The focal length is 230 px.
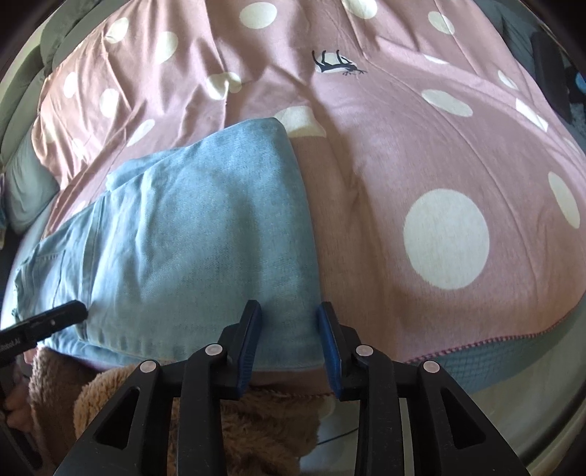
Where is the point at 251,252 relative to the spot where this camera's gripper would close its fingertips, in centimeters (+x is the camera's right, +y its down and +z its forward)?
(-2.5, -3.6, 0.2)

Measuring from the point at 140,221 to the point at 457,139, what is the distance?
0.286 meters

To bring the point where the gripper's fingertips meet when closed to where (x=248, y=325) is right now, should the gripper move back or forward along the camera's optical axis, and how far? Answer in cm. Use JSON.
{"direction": "back", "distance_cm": 3.6}

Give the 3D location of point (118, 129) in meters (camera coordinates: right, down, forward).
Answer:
(-0.374, -0.261, 0.324)

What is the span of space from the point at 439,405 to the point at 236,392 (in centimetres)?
6.7

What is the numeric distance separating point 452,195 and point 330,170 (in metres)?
0.098

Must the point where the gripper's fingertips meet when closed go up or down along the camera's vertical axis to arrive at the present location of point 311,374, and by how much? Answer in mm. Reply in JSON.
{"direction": "down", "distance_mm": 40}

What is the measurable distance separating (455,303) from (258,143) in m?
0.178

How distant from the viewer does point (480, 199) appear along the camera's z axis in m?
0.123

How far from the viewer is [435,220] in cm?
13.4

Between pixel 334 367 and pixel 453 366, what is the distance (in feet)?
0.355

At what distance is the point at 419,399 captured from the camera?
56mm

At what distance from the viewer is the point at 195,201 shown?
0.479 ft

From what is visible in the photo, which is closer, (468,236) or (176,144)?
(468,236)

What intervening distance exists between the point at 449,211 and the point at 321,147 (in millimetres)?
119

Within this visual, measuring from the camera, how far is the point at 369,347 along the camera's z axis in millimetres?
79

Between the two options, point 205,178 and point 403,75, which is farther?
point 403,75

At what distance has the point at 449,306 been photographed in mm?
117

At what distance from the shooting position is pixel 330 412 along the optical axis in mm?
121

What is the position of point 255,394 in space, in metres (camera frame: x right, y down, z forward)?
(-0.023, 0.090, 0.120)

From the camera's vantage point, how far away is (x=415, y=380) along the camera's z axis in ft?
0.210

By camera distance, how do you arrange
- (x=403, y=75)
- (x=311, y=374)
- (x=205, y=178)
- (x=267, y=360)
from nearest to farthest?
(x=267, y=360), (x=311, y=374), (x=205, y=178), (x=403, y=75)

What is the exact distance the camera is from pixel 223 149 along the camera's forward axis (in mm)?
156

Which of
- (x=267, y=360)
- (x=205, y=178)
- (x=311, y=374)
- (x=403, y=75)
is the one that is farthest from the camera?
(x=403, y=75)

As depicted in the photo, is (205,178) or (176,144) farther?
(176,144)

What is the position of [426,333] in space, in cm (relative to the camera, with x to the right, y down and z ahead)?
(8.6, 5.3, 11.9)

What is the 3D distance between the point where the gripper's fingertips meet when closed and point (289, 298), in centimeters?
1.5
